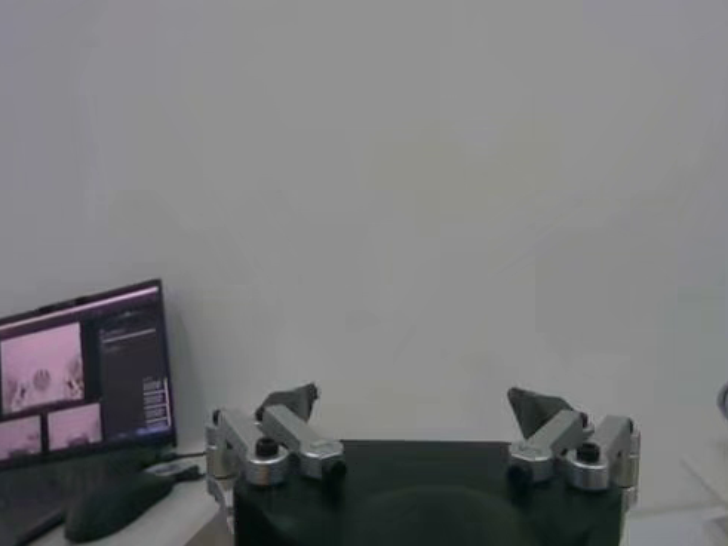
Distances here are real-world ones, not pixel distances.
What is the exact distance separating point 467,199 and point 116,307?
21.72 inches

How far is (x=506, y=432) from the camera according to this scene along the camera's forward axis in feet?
2.137

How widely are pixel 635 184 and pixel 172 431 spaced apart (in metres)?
0.722

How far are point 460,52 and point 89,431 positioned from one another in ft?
2.516

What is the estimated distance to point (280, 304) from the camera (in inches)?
28.80

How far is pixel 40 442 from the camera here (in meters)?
0.769

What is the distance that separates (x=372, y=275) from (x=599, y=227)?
1.022 ft

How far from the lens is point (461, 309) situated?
665 millimetres

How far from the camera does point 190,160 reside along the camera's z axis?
2.517 feet

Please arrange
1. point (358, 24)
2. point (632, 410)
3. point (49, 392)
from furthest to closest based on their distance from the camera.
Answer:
point (49, 392), point (358, 24), point (632, 410)

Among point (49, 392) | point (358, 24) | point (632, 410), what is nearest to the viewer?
point (632, 410)

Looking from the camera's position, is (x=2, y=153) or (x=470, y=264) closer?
(x=470, y=264)

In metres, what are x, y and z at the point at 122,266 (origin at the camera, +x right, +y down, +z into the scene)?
(-0.383, -0.010, 0.797)

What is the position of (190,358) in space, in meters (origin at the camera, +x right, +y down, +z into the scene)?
(-0.266, 0.131, 0.767)

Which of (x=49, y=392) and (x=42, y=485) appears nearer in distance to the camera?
(x=42, y=485)

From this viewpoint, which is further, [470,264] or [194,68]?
[194,68]

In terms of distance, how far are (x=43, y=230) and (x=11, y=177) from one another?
0.111 m

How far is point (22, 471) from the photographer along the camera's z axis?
0.762 metres

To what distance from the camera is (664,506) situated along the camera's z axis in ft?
1.969

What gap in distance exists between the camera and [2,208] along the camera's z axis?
0.851 metres

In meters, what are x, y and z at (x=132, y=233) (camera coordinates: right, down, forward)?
(-0.364, -0.062, 0.793)

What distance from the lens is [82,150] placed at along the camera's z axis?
0.815m

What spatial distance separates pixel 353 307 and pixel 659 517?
48.2 centimetres
